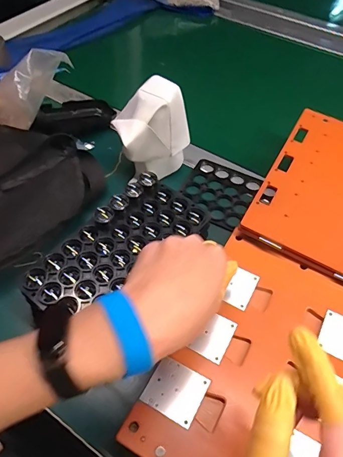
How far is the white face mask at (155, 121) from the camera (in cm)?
48.5
